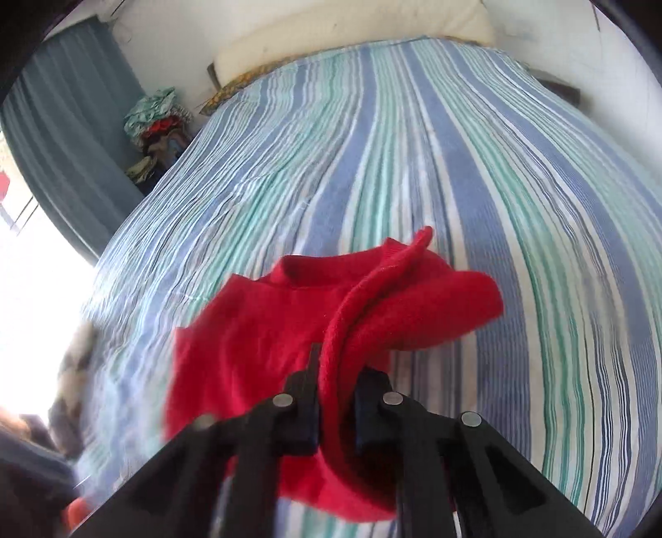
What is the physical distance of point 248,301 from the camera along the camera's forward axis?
28.3cm

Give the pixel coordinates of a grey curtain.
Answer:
(62, 123)

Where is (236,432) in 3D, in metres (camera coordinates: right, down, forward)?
(-0.030, 0.045, 0.065)

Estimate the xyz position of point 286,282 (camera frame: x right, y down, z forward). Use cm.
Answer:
(-5.2, -0.3, 28.2)

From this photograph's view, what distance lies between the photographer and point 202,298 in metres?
0.347

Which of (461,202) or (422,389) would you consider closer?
(422,389)

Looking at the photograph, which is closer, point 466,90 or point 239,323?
point 239,323

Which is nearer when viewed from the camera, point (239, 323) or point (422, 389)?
point (422, 389)

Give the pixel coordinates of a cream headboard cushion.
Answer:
(352, 32)

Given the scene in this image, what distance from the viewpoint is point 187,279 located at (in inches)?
15.27

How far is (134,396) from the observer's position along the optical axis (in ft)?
0.930

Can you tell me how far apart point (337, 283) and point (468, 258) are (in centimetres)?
14.3

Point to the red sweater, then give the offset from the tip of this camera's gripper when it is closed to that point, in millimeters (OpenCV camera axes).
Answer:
[269,331], offset (-67, 12, 126)

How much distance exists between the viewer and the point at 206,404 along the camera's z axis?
0.226 m

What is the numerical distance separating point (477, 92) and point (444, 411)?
0.866m

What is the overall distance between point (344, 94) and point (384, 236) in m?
0.813

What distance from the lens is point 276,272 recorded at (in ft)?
0.958

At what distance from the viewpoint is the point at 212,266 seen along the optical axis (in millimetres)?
384

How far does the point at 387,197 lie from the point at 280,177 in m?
0.253

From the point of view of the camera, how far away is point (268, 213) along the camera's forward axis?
0.415m
